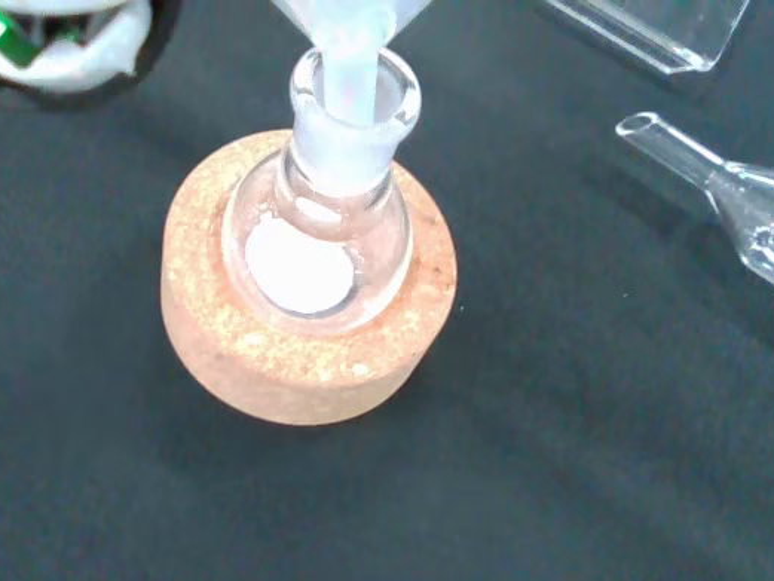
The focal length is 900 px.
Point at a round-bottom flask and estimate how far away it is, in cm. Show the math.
Location: (317, 245)
Edges: (237, 186), (401, 195)
Size in the image = √((401 - 237)² + (195 - 186)²) = 164 px
Actual size ≈ 4.3 cm
Depth = focal length · actual size / size in the image = 900 · 4.3 / 164 = 23.6 cm
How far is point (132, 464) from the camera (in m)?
0.236
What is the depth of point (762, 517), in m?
0.268
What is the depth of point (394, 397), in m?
0.260
